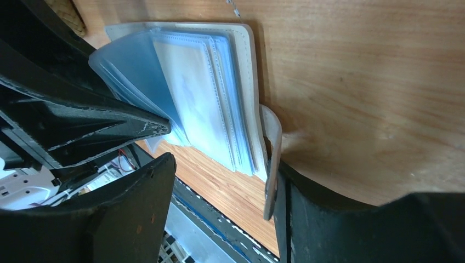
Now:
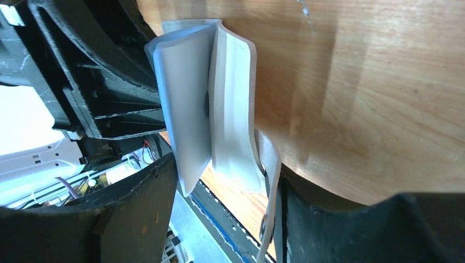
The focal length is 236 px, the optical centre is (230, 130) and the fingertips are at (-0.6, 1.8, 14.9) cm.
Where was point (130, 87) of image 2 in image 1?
[78, 111]
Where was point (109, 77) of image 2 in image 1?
[52, 106]
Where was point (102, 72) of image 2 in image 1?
[42, 102]
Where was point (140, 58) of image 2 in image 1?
[83, 74]
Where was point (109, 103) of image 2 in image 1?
[61, 131]
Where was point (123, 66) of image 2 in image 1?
[62, 92]
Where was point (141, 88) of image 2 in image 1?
[89, 110]
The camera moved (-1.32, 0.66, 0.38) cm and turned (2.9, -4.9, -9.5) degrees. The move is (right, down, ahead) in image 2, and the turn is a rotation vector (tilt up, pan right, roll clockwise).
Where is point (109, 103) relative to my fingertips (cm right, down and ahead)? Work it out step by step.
In image 1: (61, 131)
Lens distortion: too large to triangulate
Depth by eye ~ 15.7 cm
Right of the camera = (x - centre x) * depth / focal length = (109 - 230) * 15.7 / 236 = -8.0 cm
Down from the camera = (y - centre y) * depth / focal length = (103 - 130) * 15.7 / 236 = -1.8 cm
Offset = (right, down, depth) - fingertips = (-8.0, -1.8, 15.7) - (-0.6, 1.8, 14.9) = (-7.4, -3.6, 0.8) cm
Is that point where the fingertips would close? no
